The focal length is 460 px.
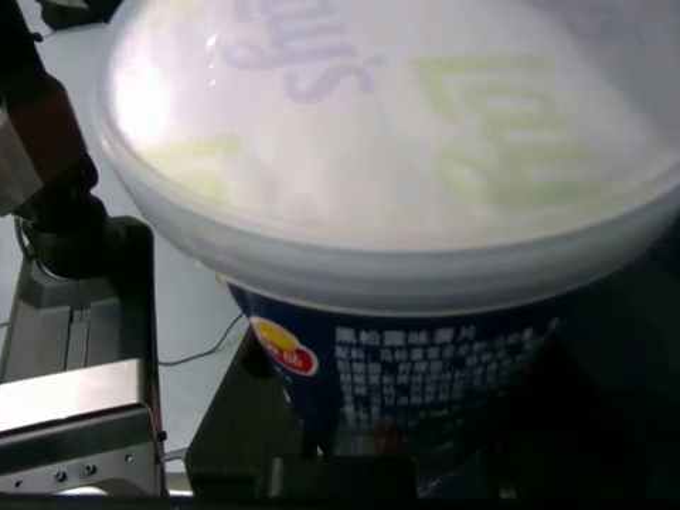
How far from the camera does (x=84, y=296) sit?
0.499 m

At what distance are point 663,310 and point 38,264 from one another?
58.7 centimetres

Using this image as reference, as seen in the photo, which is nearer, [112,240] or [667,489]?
[667,489]

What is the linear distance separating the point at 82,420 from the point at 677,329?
49.3cm

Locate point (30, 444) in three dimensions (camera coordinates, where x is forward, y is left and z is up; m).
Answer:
(0.416, 0.274, -0.168)

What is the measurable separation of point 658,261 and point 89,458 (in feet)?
1.691

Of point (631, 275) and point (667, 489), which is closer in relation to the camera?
point (667, 489)

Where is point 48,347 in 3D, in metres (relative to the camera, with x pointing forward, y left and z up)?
(0.464, 0.288, -0.092)

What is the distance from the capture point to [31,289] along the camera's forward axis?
1.645ft

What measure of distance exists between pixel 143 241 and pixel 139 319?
10.1 centimetres

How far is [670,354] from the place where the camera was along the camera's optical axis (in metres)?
0.309

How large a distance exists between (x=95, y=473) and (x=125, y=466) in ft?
0.084

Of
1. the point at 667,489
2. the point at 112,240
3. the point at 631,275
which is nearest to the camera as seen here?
the point at 667,489

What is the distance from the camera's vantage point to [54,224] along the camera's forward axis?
451mm

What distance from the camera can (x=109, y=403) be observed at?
1.416 ft

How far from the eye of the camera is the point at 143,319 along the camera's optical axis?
49.2 cm

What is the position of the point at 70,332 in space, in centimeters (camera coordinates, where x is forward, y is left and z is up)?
(47.5, 27.4, -7.8)

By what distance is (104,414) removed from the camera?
1.407ft

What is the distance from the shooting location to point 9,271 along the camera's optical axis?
153.5cm

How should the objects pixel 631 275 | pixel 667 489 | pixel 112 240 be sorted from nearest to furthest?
pixel 667 489 < pixel 631 275 < pixel 112 240

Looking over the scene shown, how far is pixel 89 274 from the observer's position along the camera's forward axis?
0.509m

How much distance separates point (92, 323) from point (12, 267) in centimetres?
134.2
